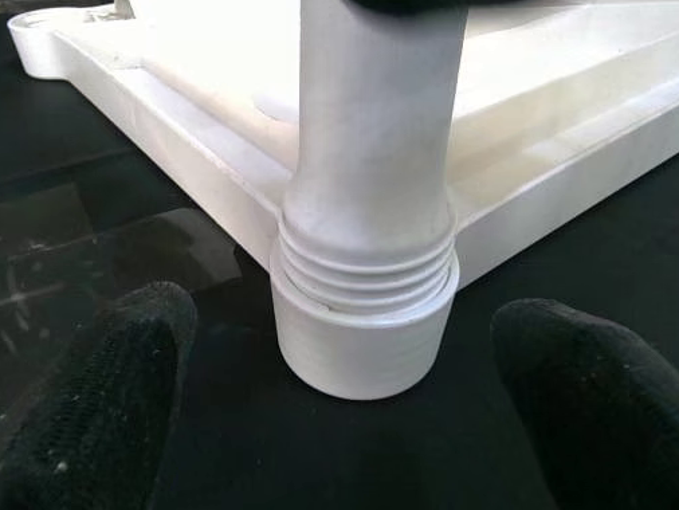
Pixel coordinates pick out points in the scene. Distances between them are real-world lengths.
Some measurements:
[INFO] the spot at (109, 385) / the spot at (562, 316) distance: 7 cm
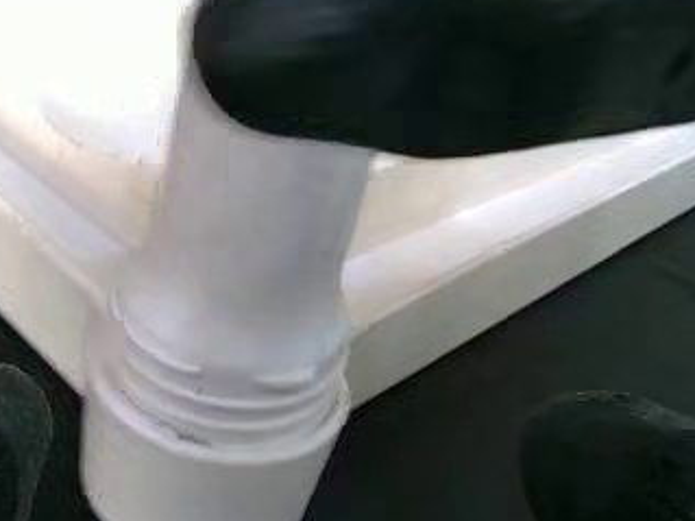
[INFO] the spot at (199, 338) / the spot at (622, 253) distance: 23 cm
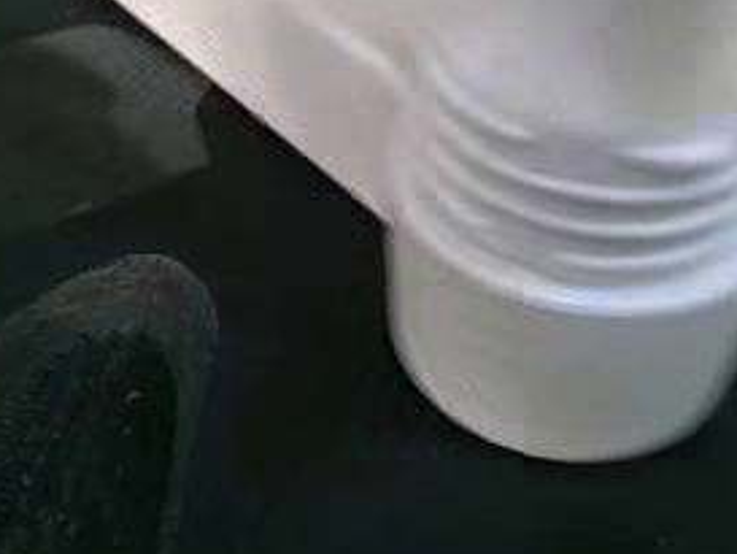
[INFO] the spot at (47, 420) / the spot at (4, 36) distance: 17 cm
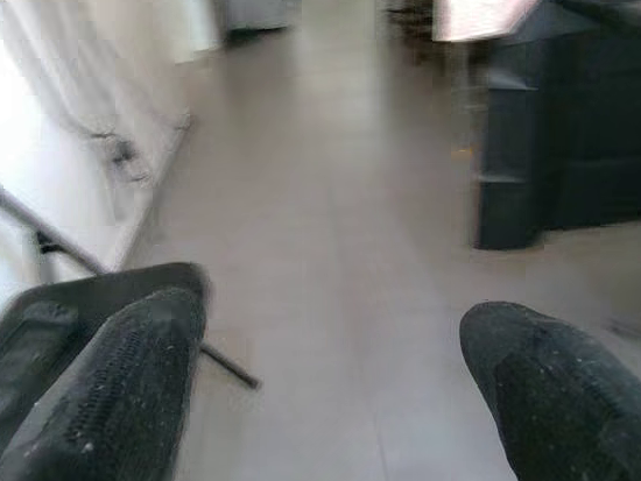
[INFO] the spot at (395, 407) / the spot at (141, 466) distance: 94 cm
